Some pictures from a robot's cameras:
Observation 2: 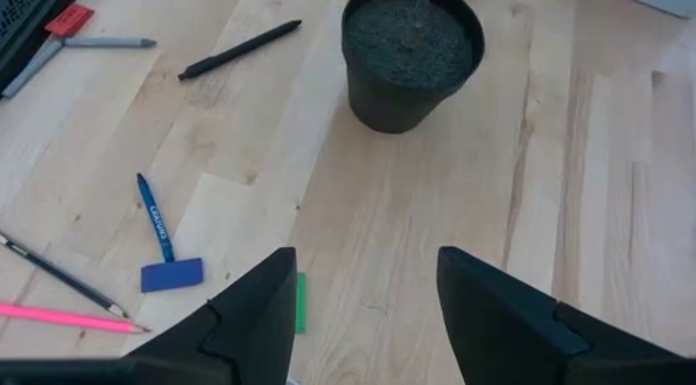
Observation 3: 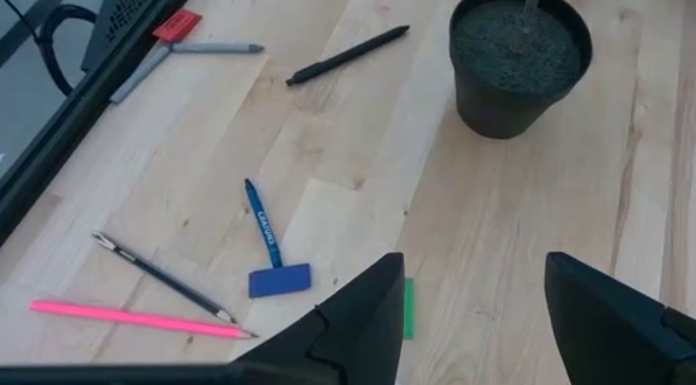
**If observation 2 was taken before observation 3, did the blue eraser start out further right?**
No.

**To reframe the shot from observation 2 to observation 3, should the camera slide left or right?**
Left.

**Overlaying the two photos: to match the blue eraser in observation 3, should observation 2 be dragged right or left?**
Right.

